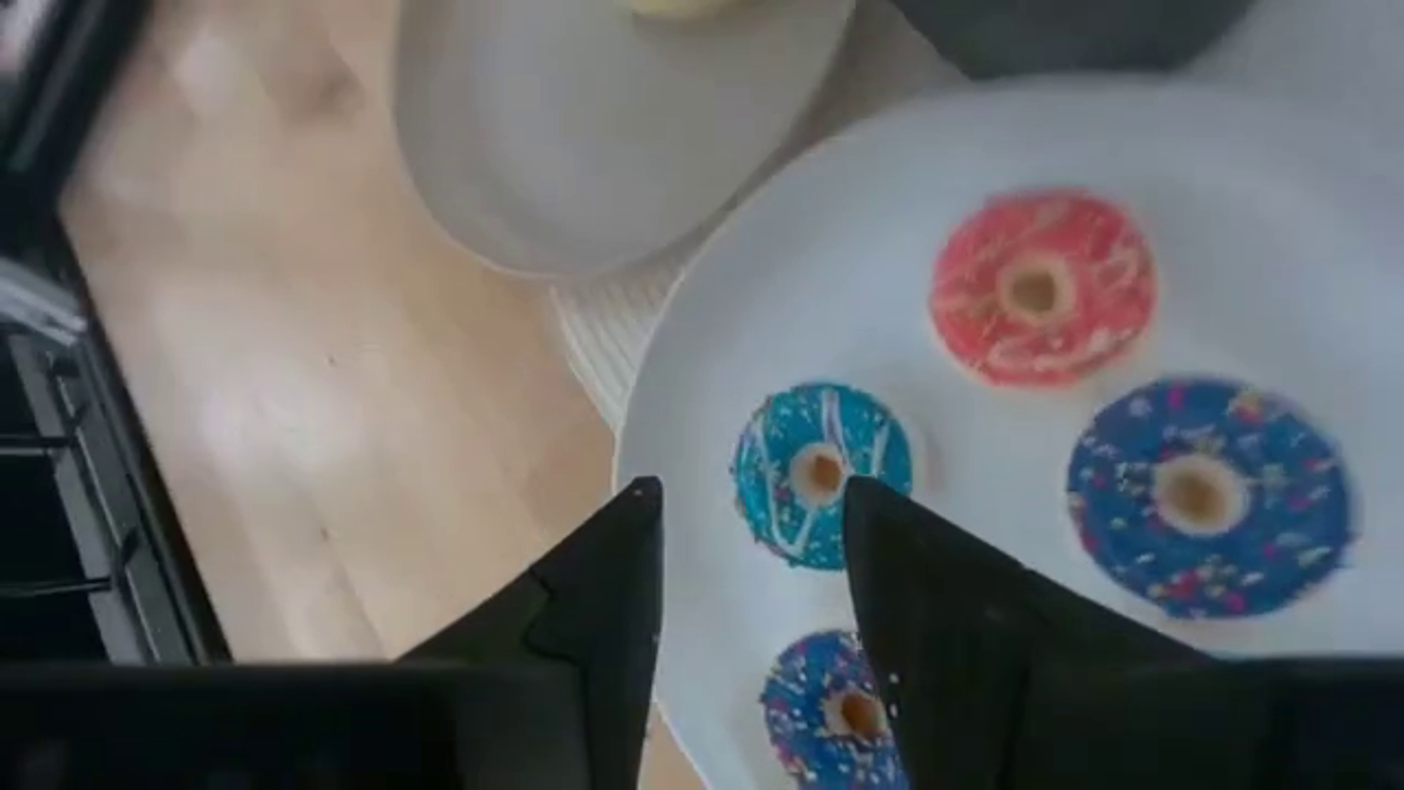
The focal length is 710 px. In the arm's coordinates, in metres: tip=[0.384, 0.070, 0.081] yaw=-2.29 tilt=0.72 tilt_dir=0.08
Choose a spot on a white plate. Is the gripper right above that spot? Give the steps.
White plate: pixel (988, 494)
Going straight down, the gripper lands at: (918, 499)
Offset right in the image ~ 0.017 m
Offset up in the image ~ 0.002 m
Image right, in the arm's axes = (cos(yaw), sin(yaw)) = (cos(-2.29), sin(-2.29)) = (-0.659, -0.752)
Image up, in the arm's axes = (-sin(yaw), cos(yaw)) = (0.752, -0.659)
Move = offset right * image right + offset up * image up = 0.017 * (-0.659, -0.752) + 0.002 * (0.752, -0.659) = (-0.010, -0.014) m
Goal = tip + move = (0.384, 0.070) + (-0.010, -0.014) = (0.374, 0.056) m
Length of the move = sqrt((-0.010)**2 + (-0.014)**2) = 0.017 m
Lined up (within 0.02 m)? 0.017 < 0.02, so yes
